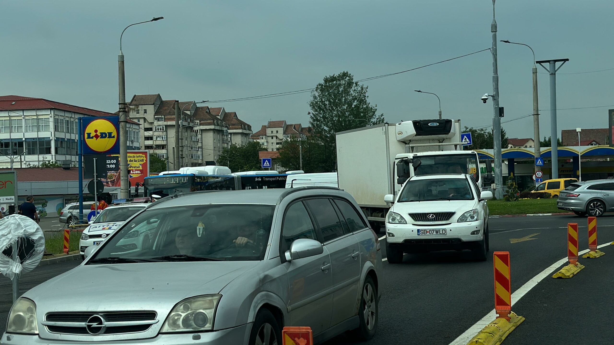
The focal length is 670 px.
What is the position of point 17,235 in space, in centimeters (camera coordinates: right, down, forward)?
(-269, 59, 623)

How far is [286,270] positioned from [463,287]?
227 inches

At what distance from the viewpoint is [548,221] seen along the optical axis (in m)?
25.0

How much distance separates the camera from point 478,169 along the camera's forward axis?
1792 cm

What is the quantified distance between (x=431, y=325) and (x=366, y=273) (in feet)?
4.26

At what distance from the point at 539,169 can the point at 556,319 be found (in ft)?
136

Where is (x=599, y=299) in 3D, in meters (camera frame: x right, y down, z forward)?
(3.83, 1.66, 8.78)

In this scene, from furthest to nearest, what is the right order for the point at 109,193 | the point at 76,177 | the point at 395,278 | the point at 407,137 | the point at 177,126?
the point at 76,177
the point at 109,193
the point at 177,126
the point at 407,137
the point at 395,278

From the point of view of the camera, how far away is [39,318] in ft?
13.7

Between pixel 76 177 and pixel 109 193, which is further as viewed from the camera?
pixel 76 177

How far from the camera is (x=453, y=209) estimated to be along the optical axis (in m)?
13.1

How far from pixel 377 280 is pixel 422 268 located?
5.73 metres

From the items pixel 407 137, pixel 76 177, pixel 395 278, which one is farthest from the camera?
pixel 76 177

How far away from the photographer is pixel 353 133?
22.1m

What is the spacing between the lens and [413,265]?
13266 millimetres

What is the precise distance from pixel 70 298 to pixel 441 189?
1088 centimetres

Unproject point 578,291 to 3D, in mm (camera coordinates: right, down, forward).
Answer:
(3802, 1666, 9398)

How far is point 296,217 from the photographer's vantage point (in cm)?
562

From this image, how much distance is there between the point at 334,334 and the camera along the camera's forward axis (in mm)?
5797

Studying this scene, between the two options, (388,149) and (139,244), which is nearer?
(139,244)

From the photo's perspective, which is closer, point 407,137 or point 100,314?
point 100,314

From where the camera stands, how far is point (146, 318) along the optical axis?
4.04 m

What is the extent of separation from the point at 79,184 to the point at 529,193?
26.3 m
